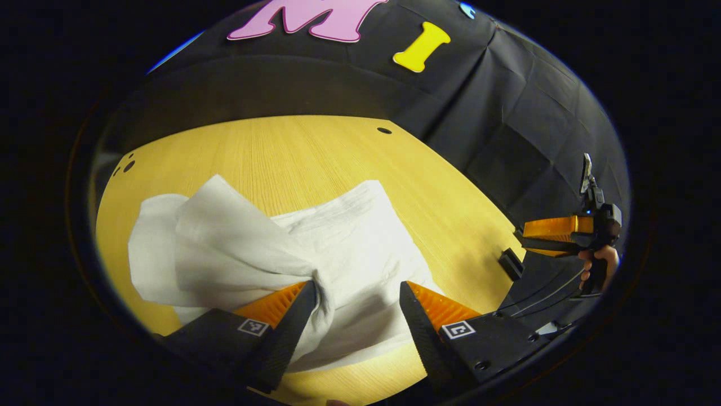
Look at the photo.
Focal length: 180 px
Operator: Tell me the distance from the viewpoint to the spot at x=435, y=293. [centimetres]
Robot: It's roughly 12 centimetres from the lens.
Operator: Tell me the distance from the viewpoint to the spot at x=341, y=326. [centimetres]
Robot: It's roughly 14 centimetres from the lens.
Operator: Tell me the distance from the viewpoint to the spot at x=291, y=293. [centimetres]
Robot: It's roughly 12 centimetres from the lens.
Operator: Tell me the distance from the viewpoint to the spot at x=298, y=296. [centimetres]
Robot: It's roughly 11 centimetres from the lens.
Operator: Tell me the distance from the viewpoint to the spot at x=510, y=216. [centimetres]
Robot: It's roughly 59 centimetres from the lens.
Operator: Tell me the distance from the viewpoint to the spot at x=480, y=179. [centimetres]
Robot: It's roughly 66 centimetres from the lens.
